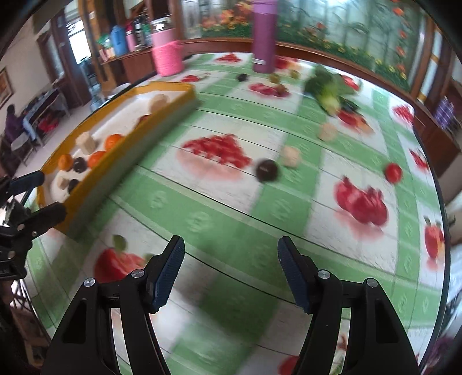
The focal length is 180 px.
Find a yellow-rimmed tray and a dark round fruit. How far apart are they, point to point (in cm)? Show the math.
Yellow-rimmed tray: pixel (98, 180), depth: about 16.2 cm
Dark round fruit: pixel (267, 168), depth: about 17.6 cm
Gap across the image: about 18.8 cm
Depth gap = 17.6 - 16.2 = 1.4 cm
Straight-line distance = sqrt(gap across the image^2 + depth gap^2) = sqrt(18.8^2 + 1.4^2) = 18.9 cm
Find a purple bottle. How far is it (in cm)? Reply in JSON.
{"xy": [263, 54], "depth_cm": 33.6}
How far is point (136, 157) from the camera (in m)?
0.209
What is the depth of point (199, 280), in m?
0.137
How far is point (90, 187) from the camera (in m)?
0.154
